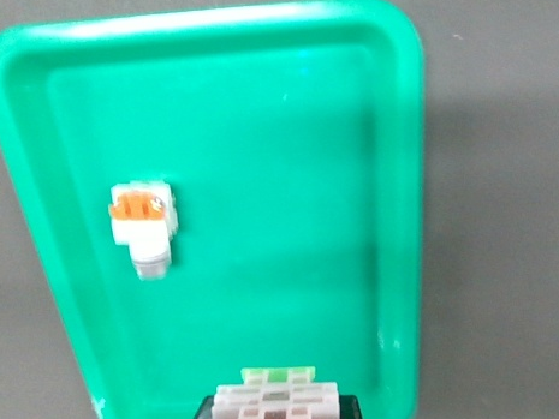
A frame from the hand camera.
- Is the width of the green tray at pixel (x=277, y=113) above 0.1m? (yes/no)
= Yes
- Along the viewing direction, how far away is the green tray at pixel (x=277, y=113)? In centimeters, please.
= 30.8
